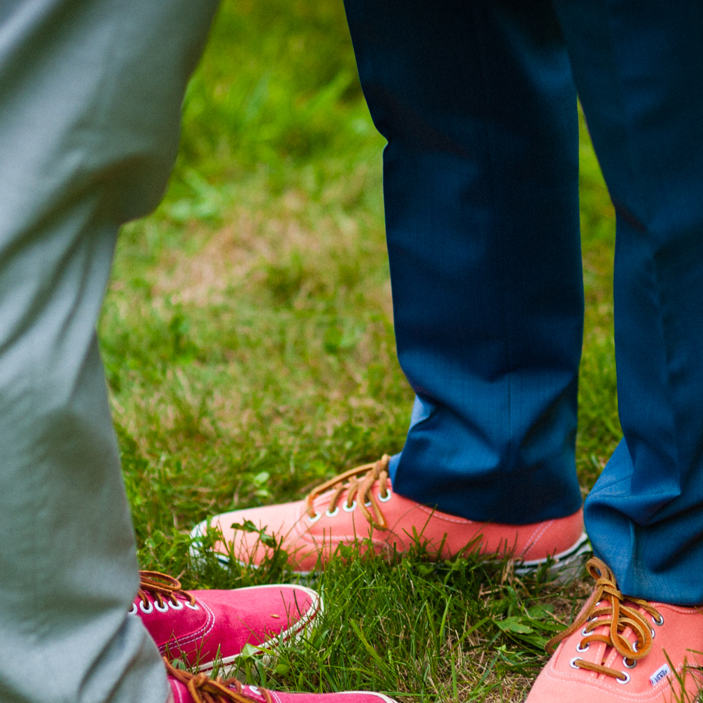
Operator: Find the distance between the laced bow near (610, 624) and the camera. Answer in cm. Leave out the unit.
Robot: 87.3
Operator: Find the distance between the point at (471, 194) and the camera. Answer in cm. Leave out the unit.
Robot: 90.5
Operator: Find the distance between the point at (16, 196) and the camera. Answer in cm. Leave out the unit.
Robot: 63.5
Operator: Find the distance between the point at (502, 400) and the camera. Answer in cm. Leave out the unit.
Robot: 95.7
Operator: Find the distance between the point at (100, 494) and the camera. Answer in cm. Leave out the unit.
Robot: 70.9
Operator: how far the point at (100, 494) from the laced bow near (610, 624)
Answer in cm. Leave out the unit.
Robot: 36.2
